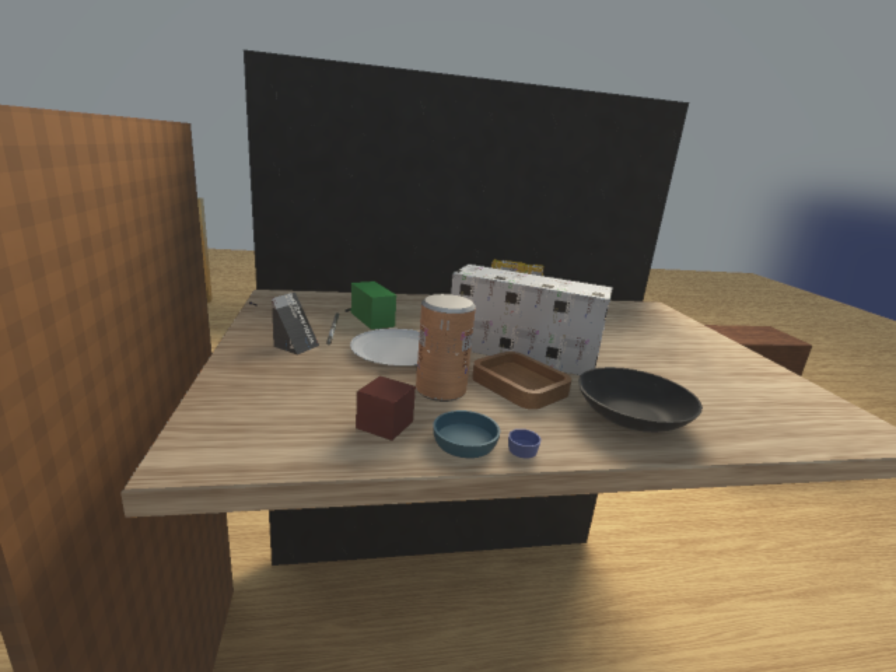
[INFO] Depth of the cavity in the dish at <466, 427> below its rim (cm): 1.4
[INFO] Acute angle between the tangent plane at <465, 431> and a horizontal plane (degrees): 1
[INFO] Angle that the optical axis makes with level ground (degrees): 21
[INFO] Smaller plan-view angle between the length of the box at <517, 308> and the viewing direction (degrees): 72
